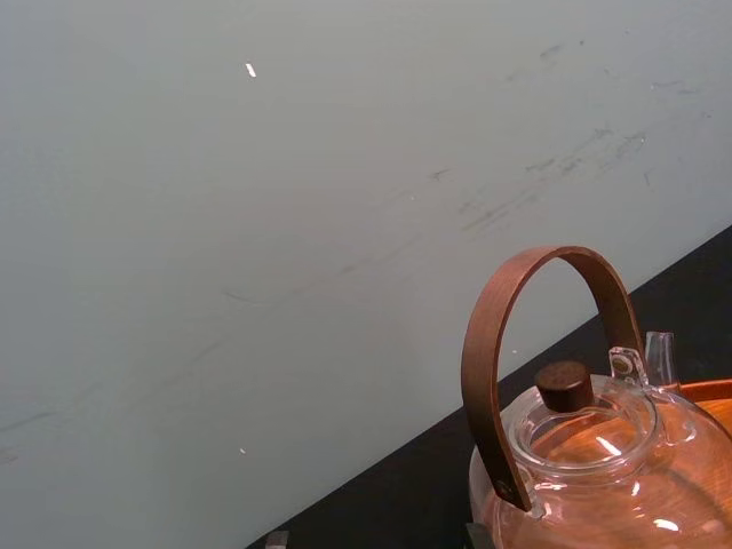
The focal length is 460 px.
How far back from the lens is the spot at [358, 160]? 15.2 in.
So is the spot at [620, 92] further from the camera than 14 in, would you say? Yep.
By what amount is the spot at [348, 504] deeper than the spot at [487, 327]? 7.6 in.
